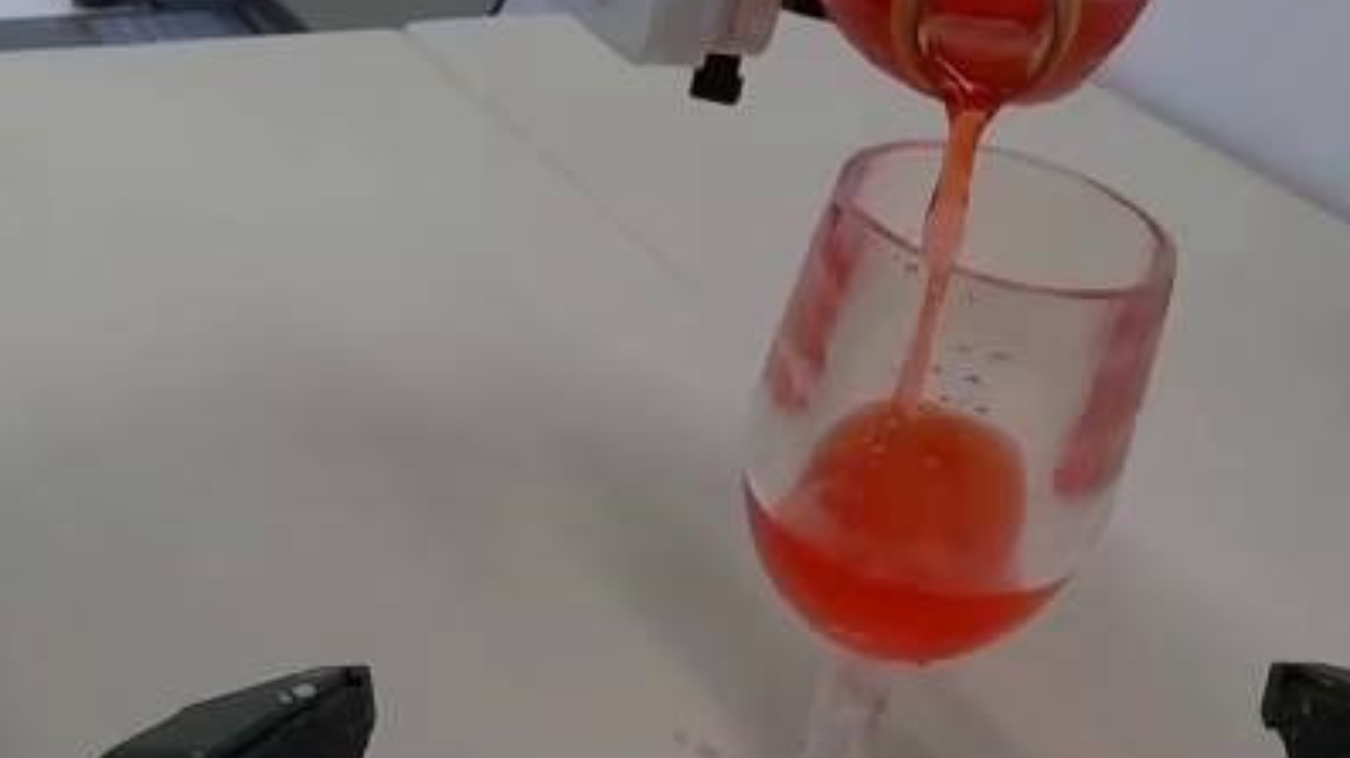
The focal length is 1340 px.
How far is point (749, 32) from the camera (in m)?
0.271
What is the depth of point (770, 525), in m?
0.251
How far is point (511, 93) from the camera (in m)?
0.685
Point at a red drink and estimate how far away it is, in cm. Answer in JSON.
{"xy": [892, 542], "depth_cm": 23.9}
